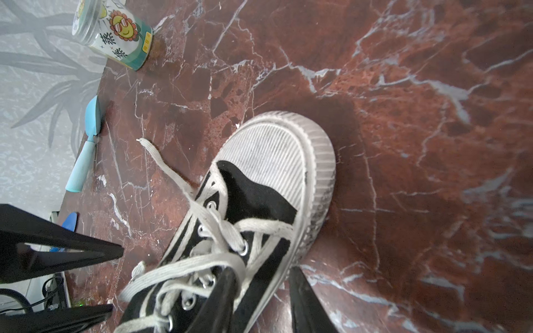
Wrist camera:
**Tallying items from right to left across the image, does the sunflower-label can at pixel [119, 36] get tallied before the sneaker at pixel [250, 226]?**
no

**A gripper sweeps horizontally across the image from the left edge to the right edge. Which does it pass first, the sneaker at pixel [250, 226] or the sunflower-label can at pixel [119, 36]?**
the sunflower-label can

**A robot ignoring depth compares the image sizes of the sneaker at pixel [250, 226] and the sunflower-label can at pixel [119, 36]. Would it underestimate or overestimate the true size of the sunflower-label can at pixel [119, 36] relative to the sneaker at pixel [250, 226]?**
underestimate

